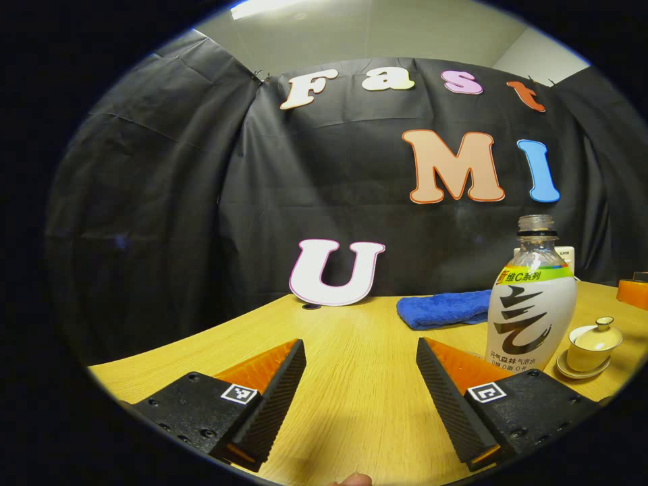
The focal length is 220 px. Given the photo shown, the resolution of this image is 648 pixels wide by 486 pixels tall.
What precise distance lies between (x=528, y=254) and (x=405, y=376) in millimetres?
235

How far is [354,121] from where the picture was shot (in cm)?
75.0

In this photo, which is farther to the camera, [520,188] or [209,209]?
[209,209]

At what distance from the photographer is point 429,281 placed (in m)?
0.647

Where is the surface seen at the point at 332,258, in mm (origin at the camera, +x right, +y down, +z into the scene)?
(29, 61, 763)

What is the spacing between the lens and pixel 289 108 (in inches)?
33.16

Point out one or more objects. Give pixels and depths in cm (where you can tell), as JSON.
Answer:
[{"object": "uncapped water bottle", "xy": [530, 304]}, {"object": "table", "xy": [362, 351], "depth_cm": 31.5}]

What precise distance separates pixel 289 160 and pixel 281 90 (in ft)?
1.777

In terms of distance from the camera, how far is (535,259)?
0.084m

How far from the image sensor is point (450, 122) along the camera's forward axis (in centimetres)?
59.1

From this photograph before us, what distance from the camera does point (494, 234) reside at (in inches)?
21.39

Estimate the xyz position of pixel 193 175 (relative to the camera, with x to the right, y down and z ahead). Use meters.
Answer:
(-0.513, -0.287, 0.684)

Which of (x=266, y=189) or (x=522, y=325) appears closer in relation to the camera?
(x=522, y=325)

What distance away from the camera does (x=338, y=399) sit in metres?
0.186

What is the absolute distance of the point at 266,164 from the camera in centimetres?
84.2

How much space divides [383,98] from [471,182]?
1.819ft

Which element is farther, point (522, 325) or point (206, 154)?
point (206, 154)

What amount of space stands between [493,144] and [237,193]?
1.002 meters
